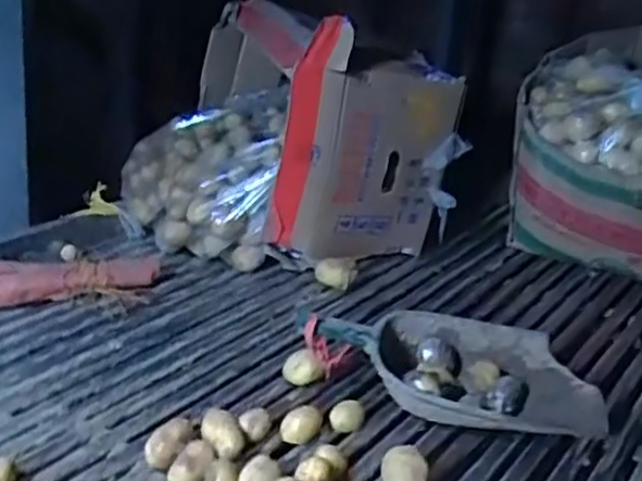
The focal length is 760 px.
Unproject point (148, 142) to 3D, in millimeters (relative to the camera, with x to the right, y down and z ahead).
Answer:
(-293, -166, 1281)

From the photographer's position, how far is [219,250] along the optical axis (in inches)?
44.42

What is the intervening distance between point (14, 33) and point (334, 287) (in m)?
0.59

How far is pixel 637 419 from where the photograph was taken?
824 millimetres

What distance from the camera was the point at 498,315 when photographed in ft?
3.55

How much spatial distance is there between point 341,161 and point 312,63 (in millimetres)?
144

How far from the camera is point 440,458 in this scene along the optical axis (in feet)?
2.47

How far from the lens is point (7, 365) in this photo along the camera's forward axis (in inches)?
34.34

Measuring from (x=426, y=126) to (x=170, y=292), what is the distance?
444mm

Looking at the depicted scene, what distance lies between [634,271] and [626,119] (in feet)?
0.78

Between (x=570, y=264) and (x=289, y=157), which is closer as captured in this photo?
(x=289, y=157)

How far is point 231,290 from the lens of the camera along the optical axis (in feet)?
3.58

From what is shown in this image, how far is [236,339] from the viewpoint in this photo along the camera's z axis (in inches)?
37.55

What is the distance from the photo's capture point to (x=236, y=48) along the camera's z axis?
1.34 metres

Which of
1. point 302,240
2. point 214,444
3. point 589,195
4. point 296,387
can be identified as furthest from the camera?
point 302,240

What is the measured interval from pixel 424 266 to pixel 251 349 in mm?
378

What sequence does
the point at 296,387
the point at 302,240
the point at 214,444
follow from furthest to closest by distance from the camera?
the point at 302,240
the point at 296,387
the point at 214,444

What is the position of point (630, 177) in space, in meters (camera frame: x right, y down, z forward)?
(0.400, -0.082, 0.984)

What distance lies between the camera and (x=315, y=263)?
1.14 m

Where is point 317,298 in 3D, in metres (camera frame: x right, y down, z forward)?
(-0.005, 0.083, 1.094)

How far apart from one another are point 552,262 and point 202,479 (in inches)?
29.06

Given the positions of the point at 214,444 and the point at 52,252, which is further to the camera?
the point at 52,252

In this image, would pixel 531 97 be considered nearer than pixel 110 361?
No
